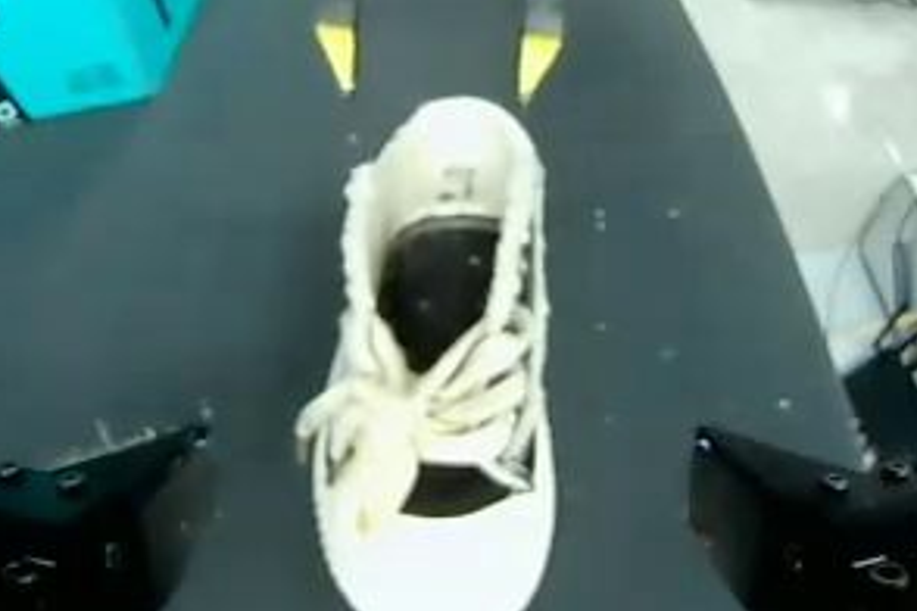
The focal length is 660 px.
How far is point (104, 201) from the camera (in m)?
0.391
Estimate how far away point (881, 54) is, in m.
1.604
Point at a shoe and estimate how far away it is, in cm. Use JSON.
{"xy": [425, 450], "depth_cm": 21.4}
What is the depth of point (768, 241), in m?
0.348
